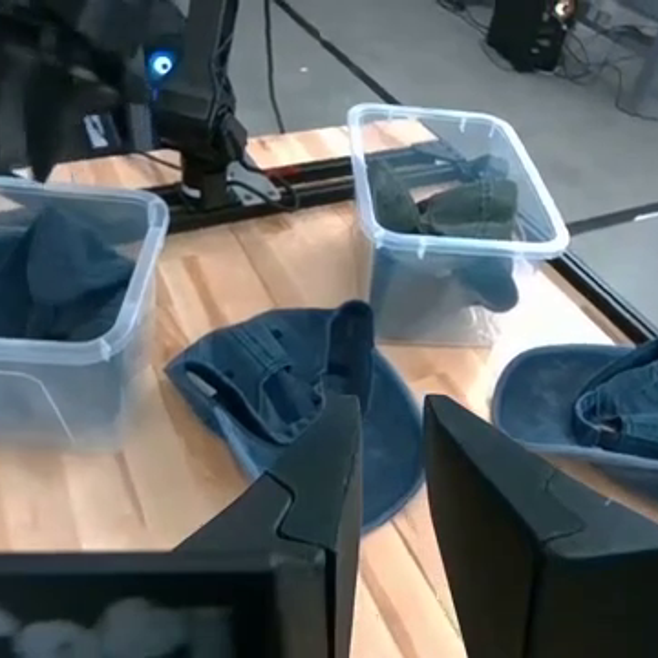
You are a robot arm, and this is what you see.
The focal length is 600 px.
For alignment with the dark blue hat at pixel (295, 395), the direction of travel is left.
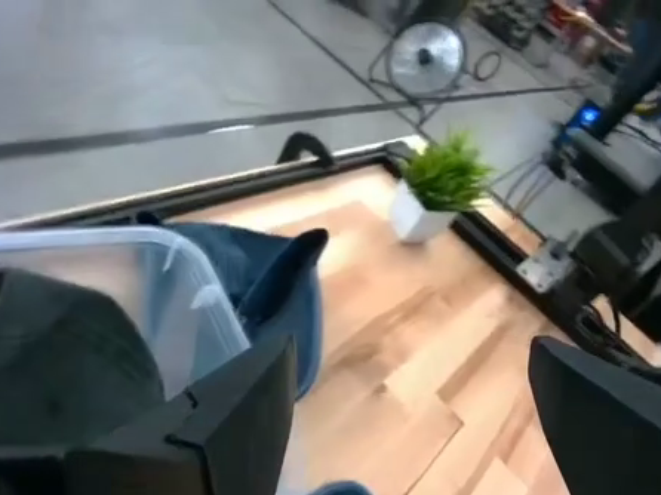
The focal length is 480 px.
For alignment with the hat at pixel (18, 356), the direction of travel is left.
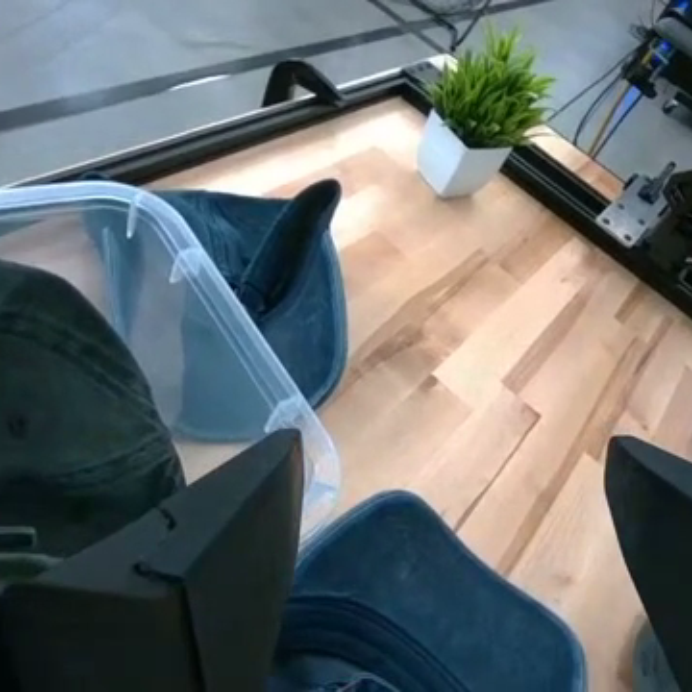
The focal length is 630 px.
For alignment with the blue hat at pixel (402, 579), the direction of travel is left.
